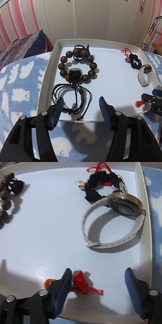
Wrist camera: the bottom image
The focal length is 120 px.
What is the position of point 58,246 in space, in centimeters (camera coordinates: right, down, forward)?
(-3.0, 0.4, 15.3)

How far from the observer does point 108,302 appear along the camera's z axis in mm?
121

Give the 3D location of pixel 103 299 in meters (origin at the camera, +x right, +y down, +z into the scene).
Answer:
(0.023, 0.065, 0.123)

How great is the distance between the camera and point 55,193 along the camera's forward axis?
186 millimetres

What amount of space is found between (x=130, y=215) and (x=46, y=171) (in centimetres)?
20.3

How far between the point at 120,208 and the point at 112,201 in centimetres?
1.5

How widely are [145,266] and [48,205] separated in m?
0.163

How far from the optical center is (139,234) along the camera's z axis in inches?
5.49

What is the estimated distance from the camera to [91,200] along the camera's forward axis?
0.162 m

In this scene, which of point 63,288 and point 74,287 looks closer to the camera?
point 63,288

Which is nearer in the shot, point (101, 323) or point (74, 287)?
point (101, 323)

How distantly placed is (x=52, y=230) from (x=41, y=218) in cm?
3.1

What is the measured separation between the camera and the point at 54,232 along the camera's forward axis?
6.33 inches

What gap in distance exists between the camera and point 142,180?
13.5cm

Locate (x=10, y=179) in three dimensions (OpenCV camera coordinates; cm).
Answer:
(-14.1, -11.8, 17.5)

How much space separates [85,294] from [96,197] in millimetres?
127

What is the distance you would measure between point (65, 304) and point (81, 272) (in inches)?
1.85

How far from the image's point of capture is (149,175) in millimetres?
175

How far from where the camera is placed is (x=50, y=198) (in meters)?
0.184

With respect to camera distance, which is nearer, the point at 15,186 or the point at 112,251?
the point at 112,251

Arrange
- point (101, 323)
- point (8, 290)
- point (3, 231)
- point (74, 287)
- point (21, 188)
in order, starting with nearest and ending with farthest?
1. point (101, 323)
2. point (74, 287)
3. point (8, 290)
4. point (3, 231)
5. point (21, 188)

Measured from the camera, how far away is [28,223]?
17.5cm

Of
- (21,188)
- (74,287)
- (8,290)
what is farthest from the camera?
(21,188)
